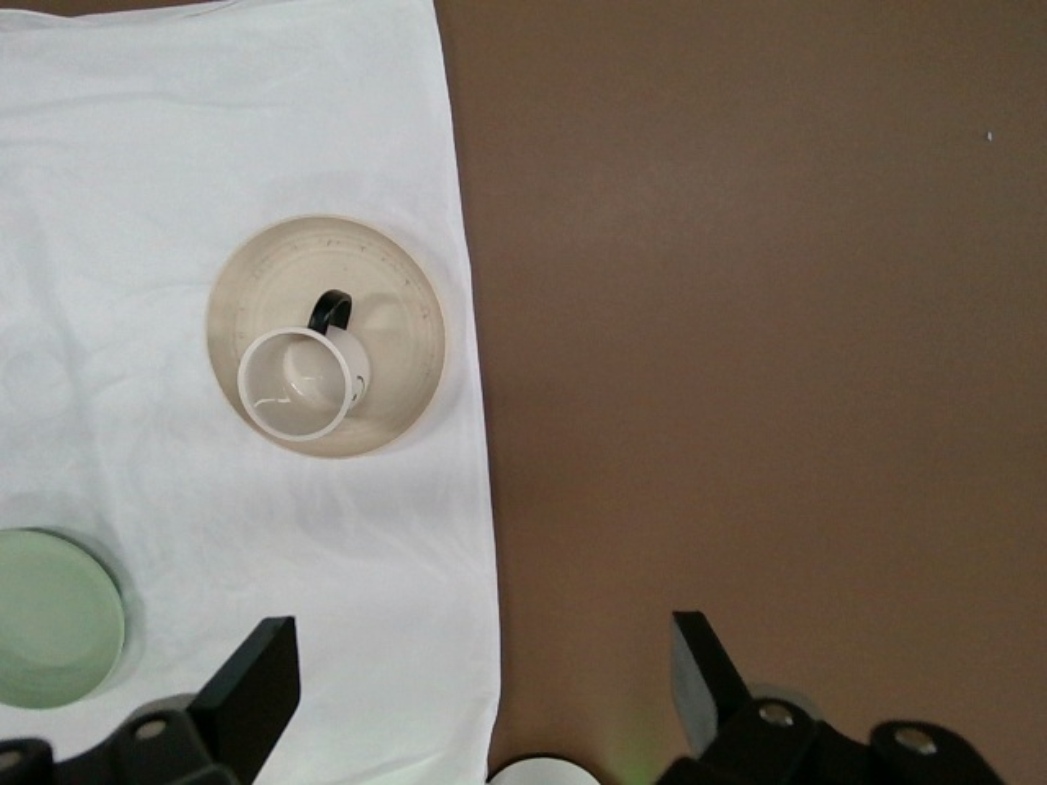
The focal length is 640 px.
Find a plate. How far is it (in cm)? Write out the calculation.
Location: (270, 282)
Edge pixels: (326, 216), (326, 457)
Span in the image = 457 − 216 = 241 px
Physical span ≈ 22.4 cm
Depth = focal length × physical span ÷ span in the image = 640 × 22.4 ÷ 241 = 59.5 cm
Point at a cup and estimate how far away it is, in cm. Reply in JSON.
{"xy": [303, 376], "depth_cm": 60.3}
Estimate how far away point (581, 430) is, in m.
0.613
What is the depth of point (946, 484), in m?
0.611
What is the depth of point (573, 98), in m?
0.562
